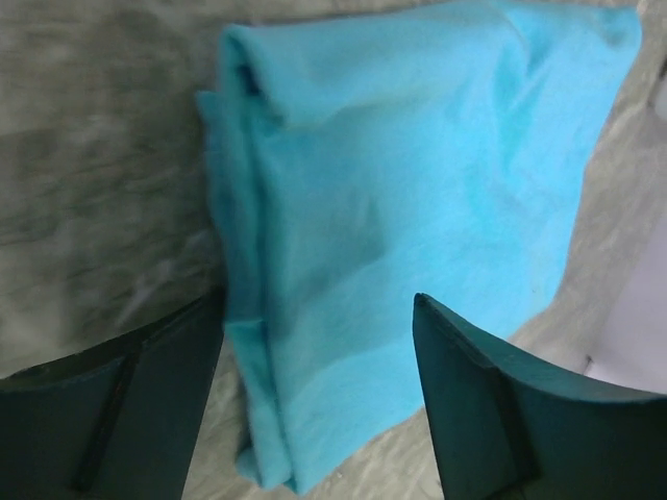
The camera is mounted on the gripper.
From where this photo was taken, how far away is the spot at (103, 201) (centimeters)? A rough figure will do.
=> about 11 centimeters
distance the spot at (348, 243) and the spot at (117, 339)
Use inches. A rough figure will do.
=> about 3 inches
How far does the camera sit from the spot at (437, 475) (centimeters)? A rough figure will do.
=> about 45 centimeters
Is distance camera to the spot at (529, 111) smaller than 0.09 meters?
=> no
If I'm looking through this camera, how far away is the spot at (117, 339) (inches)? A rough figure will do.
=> about 4 inches
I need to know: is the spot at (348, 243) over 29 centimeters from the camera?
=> no
